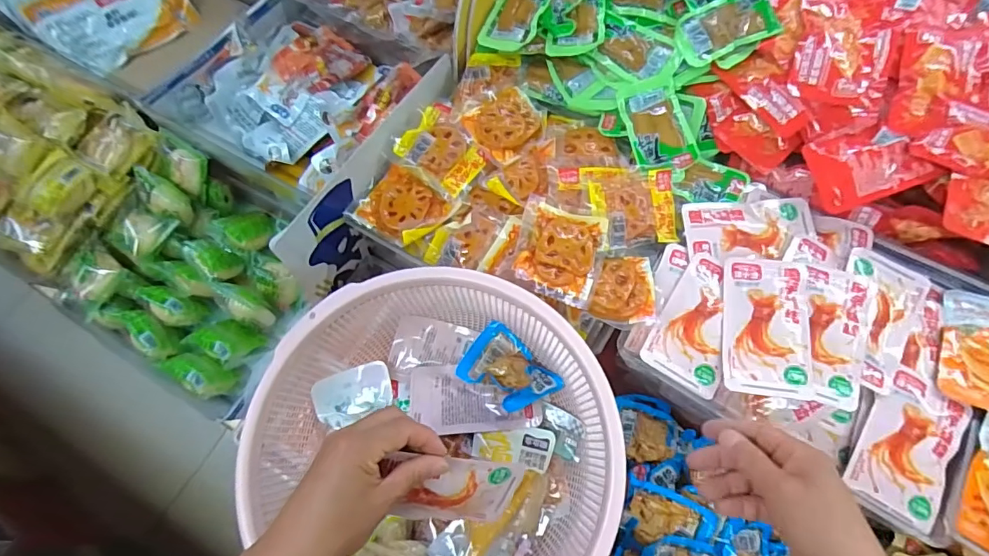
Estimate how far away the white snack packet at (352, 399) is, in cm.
49.8
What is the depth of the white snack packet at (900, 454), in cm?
41.7
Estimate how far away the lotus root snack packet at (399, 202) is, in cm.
51.6
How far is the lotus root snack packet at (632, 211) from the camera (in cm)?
49.4
